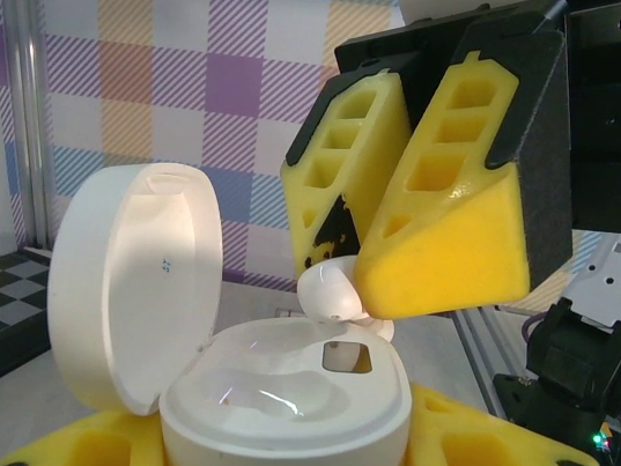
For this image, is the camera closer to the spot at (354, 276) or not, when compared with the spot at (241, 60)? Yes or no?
Yes

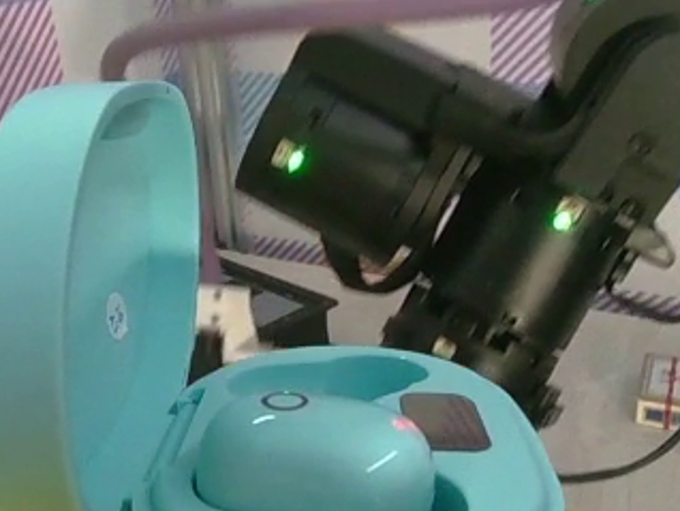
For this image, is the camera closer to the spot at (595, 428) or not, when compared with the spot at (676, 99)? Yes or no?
No

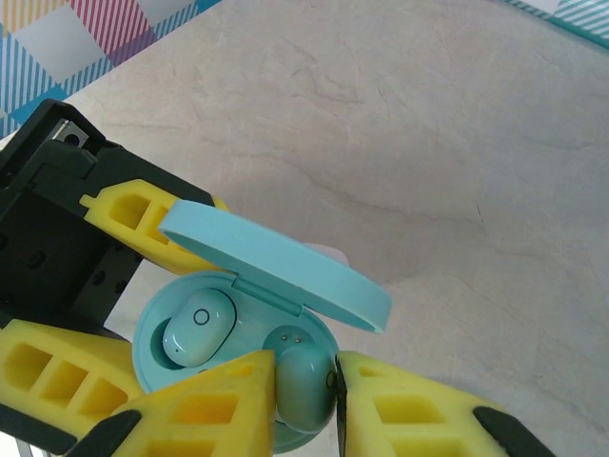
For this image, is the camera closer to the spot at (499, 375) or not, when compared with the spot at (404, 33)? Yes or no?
Yes

